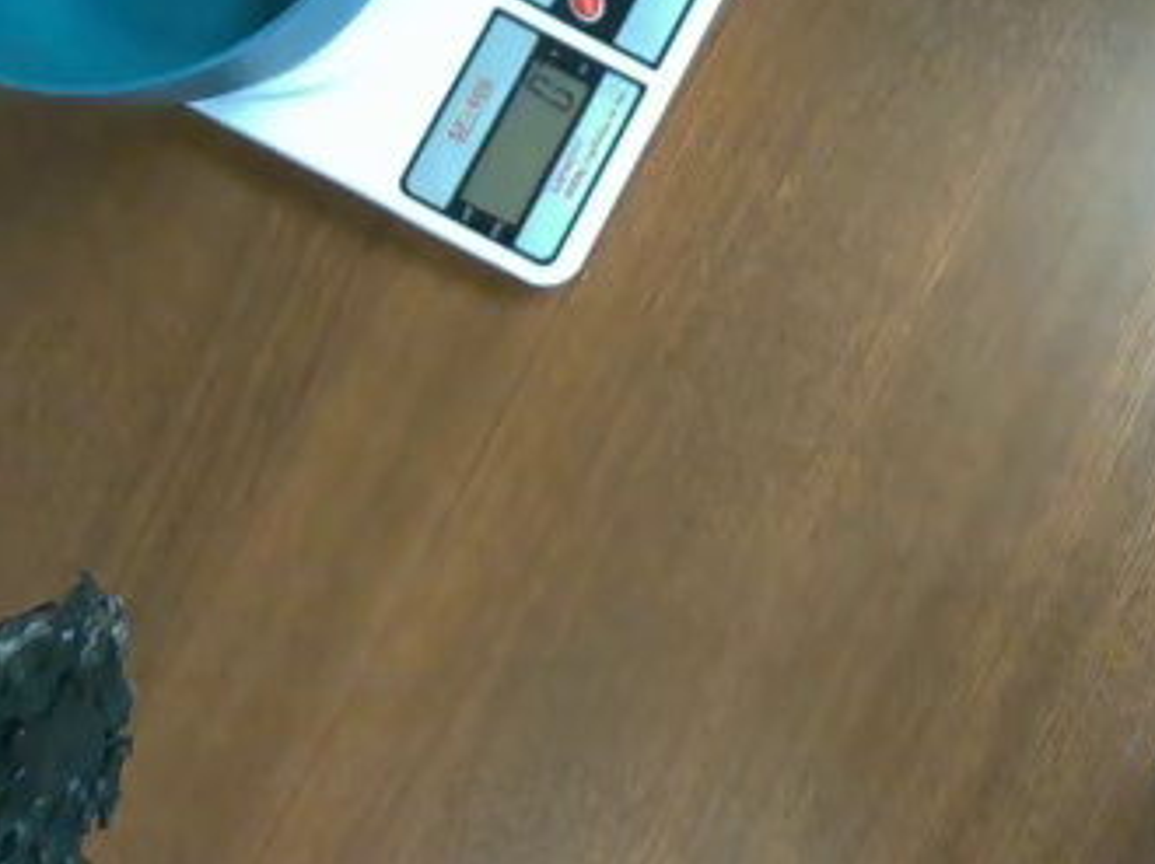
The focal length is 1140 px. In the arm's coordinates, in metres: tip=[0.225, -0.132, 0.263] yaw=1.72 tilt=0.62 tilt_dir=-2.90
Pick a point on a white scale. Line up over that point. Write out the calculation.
White scale: pixel (477, 103)
Where the gripper would land: (726, 516)
Offset right in the image ≈ -0.080 m
Offset up in the image ≈ 0.130 m
Image right, in the arm's axes = (cos(yaw), sin(yaw)) = (cos(1.72), sin(1.72)) = (-0.149, 0.989)
Image up, in the arm's axes = (-sin(yaw), cos(yaw)) = (-0.989, -0.149)
Move = offset right × image right + offset up × image up = -0.080 × (-0.149, 0.989) + 0.130 × (-0.989, -0.149) = (-0.117, -0.098) m
Target = tip + move = (0.225, -0.132) + (-0.117, -0.098) = (0.108, -0.230) m
Distance to move = √((-0.117)² + (-0.098)²) = 0.153 m
Lined up before moving (within 0.02 m)? 0.153 ≥ 0.02, so no
